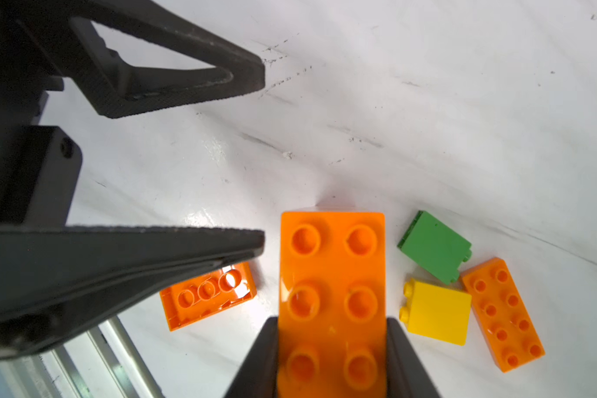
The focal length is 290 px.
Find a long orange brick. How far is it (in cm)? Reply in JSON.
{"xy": [331, 267], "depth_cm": 8.3}
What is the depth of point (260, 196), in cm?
22.4
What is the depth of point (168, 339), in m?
0.22
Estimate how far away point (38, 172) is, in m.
0.10
